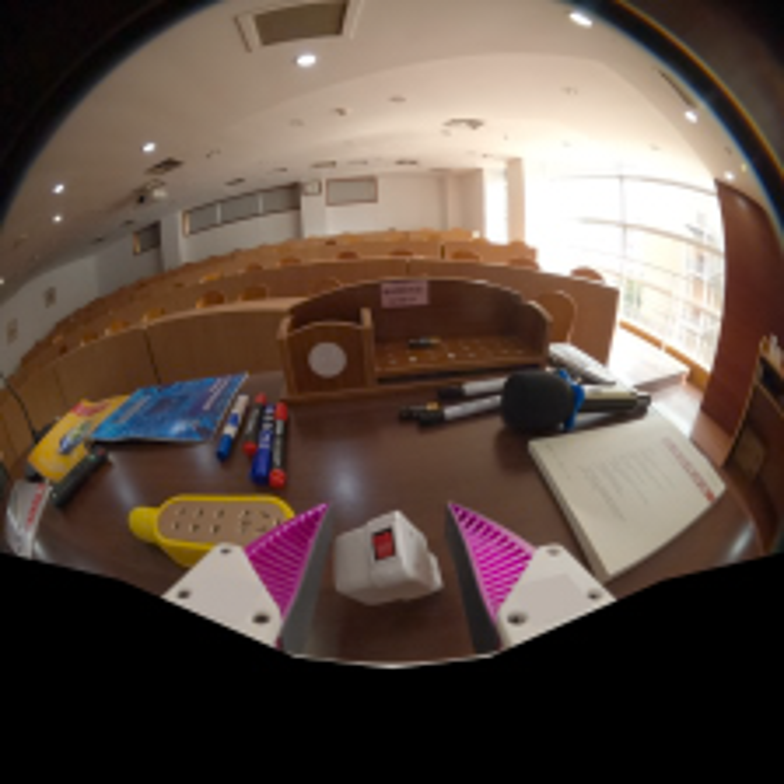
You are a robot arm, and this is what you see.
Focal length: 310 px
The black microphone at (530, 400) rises 6.5 cm from the tabletop.
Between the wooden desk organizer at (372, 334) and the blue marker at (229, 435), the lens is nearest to the blue marker.
